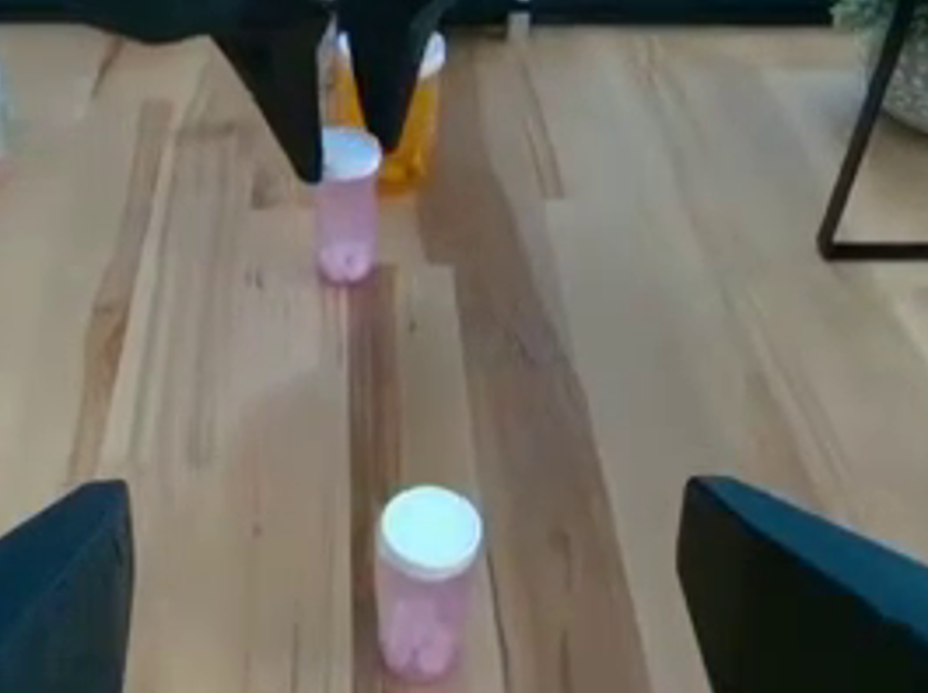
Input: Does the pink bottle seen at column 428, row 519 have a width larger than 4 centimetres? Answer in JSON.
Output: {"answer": false}
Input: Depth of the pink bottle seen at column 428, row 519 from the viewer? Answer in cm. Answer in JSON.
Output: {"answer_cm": 30.1}
